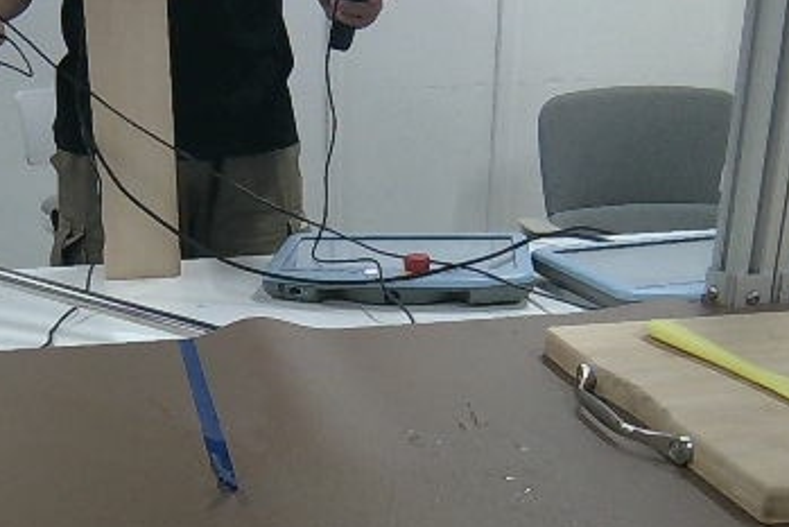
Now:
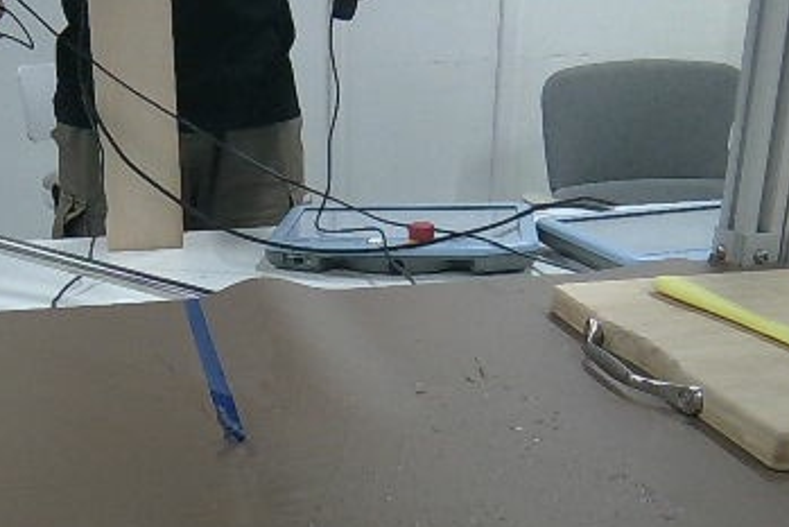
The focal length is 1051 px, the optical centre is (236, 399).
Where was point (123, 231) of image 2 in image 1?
[120, 260]
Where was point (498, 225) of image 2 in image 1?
[493, 256]
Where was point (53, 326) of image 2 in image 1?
[48, 367]
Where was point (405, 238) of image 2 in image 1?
[401, 270]
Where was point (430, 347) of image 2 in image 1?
[423, 390]
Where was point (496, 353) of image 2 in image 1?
[488, 398]
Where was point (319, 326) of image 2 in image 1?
[314, 368]
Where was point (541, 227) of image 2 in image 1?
[537, 258]
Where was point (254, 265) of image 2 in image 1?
[250, 295]
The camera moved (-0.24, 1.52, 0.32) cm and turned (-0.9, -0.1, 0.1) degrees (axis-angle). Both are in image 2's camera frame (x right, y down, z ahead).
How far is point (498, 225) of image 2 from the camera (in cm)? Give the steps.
In image 1: (493, 256)
Lens distortion: small
Without the rotation = (493, 256) rotated by (0.9, 0.1, -0.1) degrees = (495, 239)
Parallax in y = 239 - 225 = 14 px
Pixels from centre = 239 - 399 = -160 px
Depth = (focal length · move down - pixels from centre · move ahead) / parallax = (1051 · 1.52 - (-160) · 0.32) / 14 = (1597.52 - (-51.2)) / 14 = 1648.72 / 14 = 117.8 cm
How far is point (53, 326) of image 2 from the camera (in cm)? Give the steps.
In image 1: (48, 367)
Lens distortion: small
Without the rotation = (48, 367) rotated by (0.9, 0.1, -0.1) degrees = (50, 351)
Parallax in y = 351 - 326 = 25 px
Pixels from centre = 351 - 399 = -48 px
Depth = (focal length · move down - pixels from centre · move ahead) / parallax = (1051 · 1.52 - (-48) · 0.32) / 25 = (1597.52 - (-15.36)) / 25 = 1612.88 / 25 = 64.5 cm
